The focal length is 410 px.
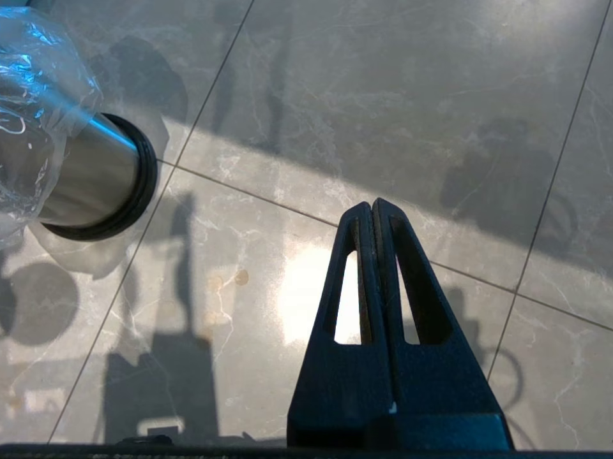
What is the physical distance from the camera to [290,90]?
70.7 cm

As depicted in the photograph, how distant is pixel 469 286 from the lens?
0.60 meters

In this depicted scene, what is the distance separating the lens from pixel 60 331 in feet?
2.29

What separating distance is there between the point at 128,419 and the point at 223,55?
624 mm

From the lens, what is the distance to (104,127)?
0.63 meters

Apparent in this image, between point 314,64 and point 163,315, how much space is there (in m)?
0.49

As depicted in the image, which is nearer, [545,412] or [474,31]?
[545,412]

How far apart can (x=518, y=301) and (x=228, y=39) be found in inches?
25.85

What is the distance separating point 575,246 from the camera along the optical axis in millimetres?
589

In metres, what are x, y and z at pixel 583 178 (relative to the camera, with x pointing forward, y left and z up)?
(0.604, -0.434, 0.081)

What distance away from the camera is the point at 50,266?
0.72 m

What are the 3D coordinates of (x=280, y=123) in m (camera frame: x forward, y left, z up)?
(0.700, 0.042, 0.178)

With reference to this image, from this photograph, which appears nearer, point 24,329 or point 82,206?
point 82,206

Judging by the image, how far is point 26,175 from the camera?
1.580 feet

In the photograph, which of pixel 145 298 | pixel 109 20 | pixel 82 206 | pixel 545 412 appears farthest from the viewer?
pixel 109 20

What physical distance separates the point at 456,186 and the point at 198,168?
428 mm

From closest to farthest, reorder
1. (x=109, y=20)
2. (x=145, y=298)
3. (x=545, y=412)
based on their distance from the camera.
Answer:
(x=545, y=412)
(x=145, y=298)
(x=109, y=20)

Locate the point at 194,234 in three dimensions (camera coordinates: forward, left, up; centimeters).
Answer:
(69.2, 18.2, -1.0)

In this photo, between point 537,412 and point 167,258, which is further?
point 167,258

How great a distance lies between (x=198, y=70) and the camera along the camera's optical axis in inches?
29.10

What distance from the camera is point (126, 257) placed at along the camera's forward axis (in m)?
0.70

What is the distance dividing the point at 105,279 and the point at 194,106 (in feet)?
1.07

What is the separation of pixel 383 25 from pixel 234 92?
0.929 ft
